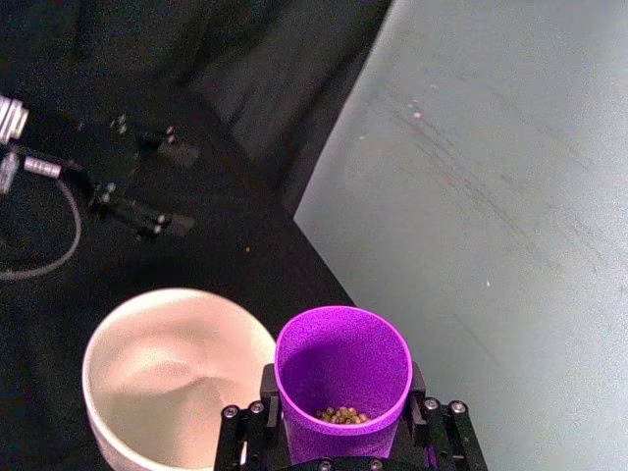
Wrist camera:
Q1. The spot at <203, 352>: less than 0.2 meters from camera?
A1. No.

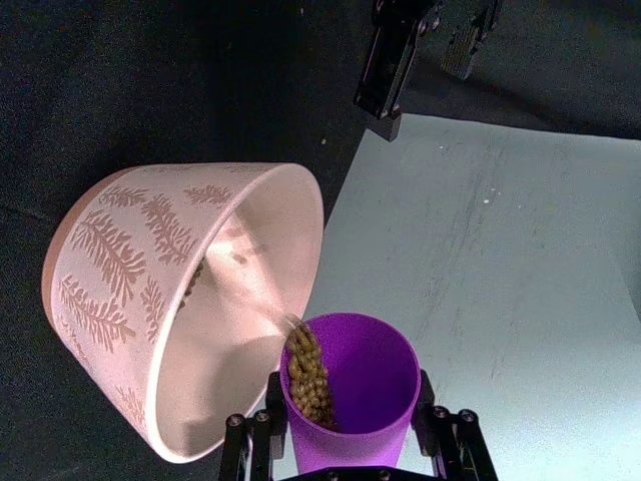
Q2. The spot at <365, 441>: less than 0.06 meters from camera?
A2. No.

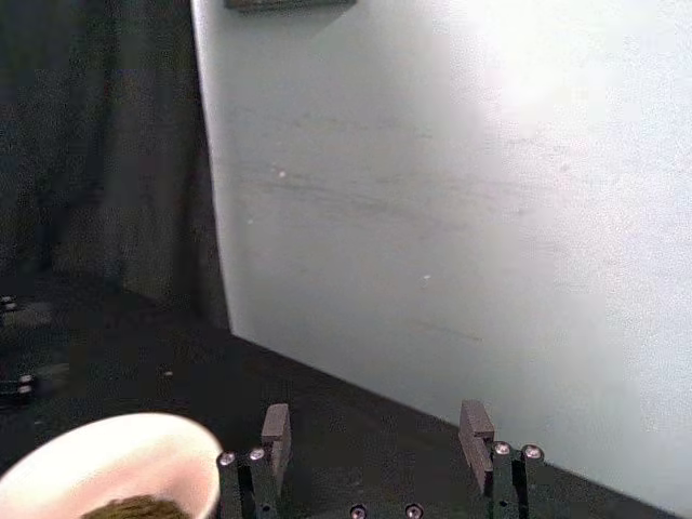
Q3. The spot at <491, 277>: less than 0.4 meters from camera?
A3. No.

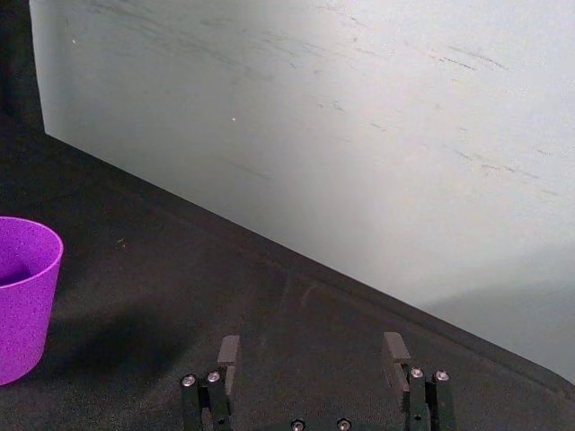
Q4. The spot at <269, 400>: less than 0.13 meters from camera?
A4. No.

